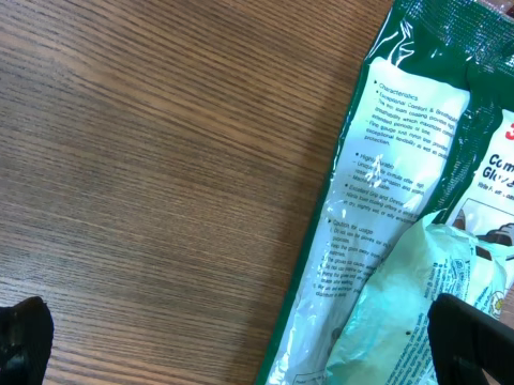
remaining fingertip advance to the green packet @ [453, 59]: 0.102 meters
the green packet @ [453, 59] left/right from fingers: right 0.097 meters
the green packet @ [453, 59] height off gripper centerline, wrist view: up 0.058 meters
